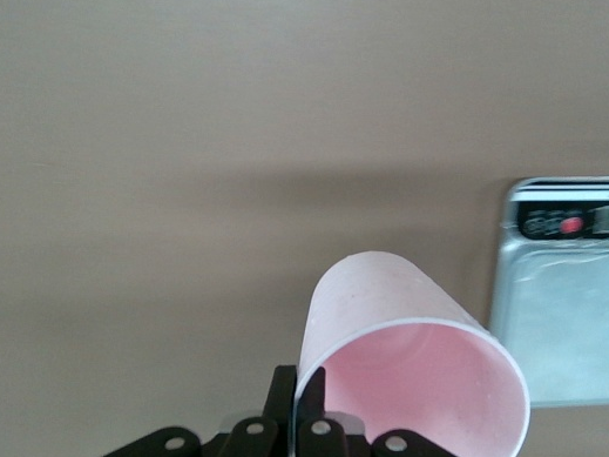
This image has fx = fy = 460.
What distance separates the scale near (587, 288) from the camera?
A. 22.0cm B. 57.8cm C. 13.6cm D. 35.7cm
=> D
Is the spot at (247, 175) farther from the camera than the spot at (244, 442), or is it the other way around?
A. the spot at (247, 175) B. the spot at (244, 442)
=> A
Find how much deeper the spot at (494, 402) is than the spot at (231, 439) in this image.
A. 5.4cm B. 3.7cm C. 2.6cm D. 7.6cm
=> B
Tell me the distance between the camera and the spot at (482, 351).
A. 15.7cm B. 32.0cm C. 132.7cm D. 65.2cm
=> A
what depth is the spot at (251, 42) at
A. 10.9cm B. 55.1cm C. 18.7cm D. 32.1cm
=> D
Please tell me the depth of the spot at (212, 298) as seen from the camera.
A. 20.8cm B. 38.5cm
=> B
